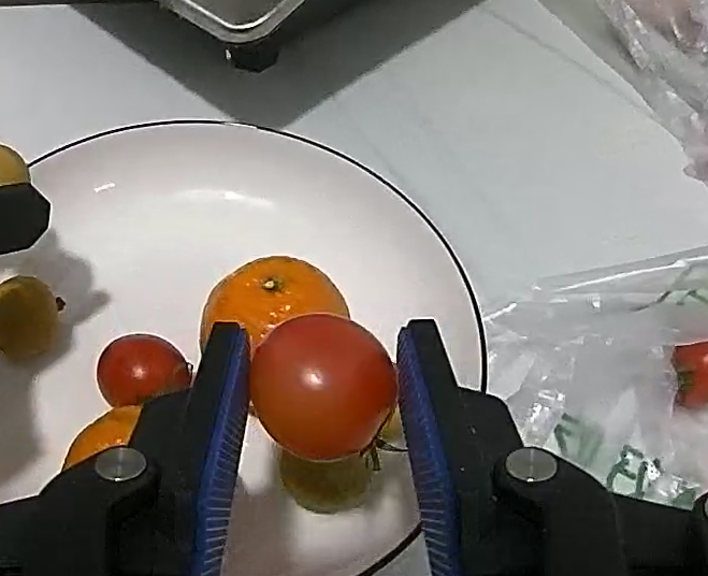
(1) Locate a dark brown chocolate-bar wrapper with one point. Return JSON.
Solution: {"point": null}
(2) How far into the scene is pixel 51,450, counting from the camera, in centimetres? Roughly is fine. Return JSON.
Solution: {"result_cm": 18}
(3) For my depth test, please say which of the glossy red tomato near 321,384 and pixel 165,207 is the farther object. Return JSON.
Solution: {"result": "pixel 165,207"}
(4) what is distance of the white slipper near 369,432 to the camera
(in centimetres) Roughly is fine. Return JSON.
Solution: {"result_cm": null}
